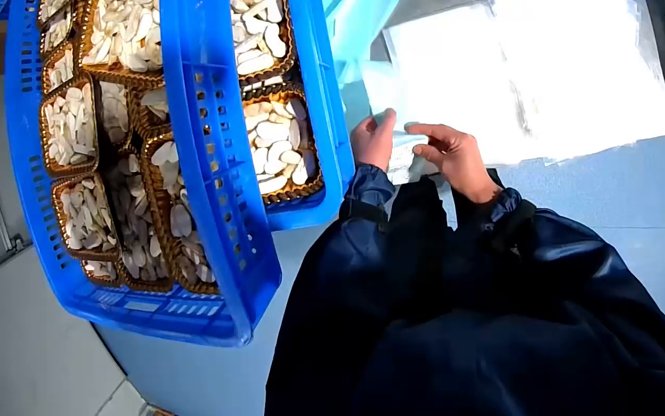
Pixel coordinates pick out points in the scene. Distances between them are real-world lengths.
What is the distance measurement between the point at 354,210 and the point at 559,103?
397 millimetres

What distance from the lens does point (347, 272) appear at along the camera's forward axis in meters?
0.34

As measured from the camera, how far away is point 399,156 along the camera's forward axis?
0.47 m

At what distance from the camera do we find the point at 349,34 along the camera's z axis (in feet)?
1.60

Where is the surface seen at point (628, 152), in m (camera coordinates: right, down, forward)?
(1.271, -0.222, 0.943)

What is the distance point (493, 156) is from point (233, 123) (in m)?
0.41

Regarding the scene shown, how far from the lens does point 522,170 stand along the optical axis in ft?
3.86

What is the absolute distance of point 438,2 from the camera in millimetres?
449

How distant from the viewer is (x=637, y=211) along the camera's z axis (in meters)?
1.07

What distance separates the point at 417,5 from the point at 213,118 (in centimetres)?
41.5

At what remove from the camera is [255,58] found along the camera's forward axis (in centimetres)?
30.3

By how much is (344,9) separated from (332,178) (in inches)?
13.97

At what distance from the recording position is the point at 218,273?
0.24 metres

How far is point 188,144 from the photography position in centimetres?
21.3

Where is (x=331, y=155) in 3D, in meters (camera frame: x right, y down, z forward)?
(-0.001, -0.048, 0.299)

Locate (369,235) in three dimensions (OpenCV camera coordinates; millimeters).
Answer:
(43, 33, 383)
